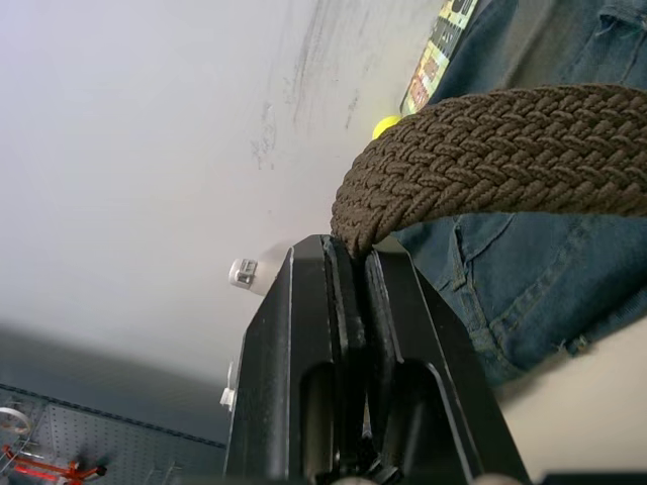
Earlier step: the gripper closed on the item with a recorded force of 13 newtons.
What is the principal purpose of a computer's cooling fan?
A cooling fan moves air to carry heat away from the computer's components.

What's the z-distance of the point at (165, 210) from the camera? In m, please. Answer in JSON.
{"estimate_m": 0.773}

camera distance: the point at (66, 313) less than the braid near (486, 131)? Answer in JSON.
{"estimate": false}

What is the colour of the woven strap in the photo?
The woven strap is brown.

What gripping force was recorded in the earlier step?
13 newtons.

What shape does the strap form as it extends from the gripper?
The strap forms a curved arch that bends over towards the right.

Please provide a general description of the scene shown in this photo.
A black gripper holds a brown woven strap that resembles a belt, with a blue denim garment lying behind it on a pale surface. A whitish wall with scuff marks and small white fittings fills much of the view. A grey perforated panel with a red item and other objects is visible in the lower left corner.

